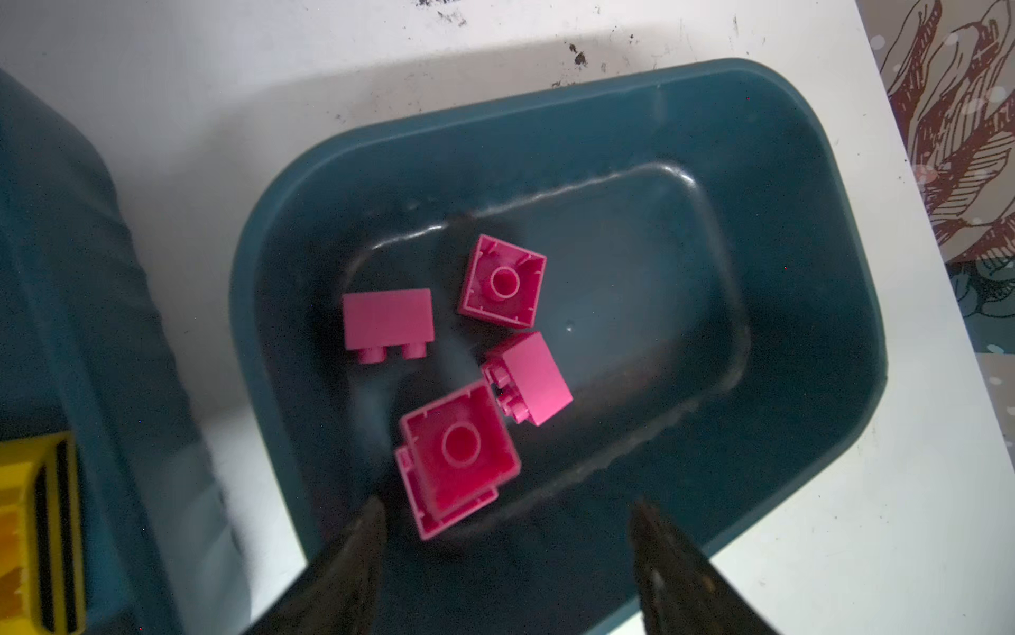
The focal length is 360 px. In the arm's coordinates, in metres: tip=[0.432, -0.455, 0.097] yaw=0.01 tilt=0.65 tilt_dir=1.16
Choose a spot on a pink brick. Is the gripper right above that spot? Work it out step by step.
Pink brick: pixel (459, 456)
Spot straight below the gripper: (470, 470)
Gap right in the picture ≈ -0.004 m
Gap up in the picture ≈ 0.004 m
Picture right, in the arm's axes = (cos(yaw), sin(yaw)) = (cos(0.01), sin(0.01)) = (1.000, 0.010)
Picture up, in the arm's axes = (-sin(yaw), cos(yaw)) = (-0.010, 1.000)
Move = gap right * picture right + gap up * picture up = -0.004 * (1.000, 0.010) + 0.004 * (-0.010, 1.000) = (-0.004, 0.004) m
New position = tip + move = (0.432, -0.455) + (-0.004, 0.004) = (0.428, -0.451) m
Length of the move = sqrt((-0.004)^2 + 0.004^2) = 0.006 m
Lined up (within 0.02 m)? 0.006 < 0.02, so yes
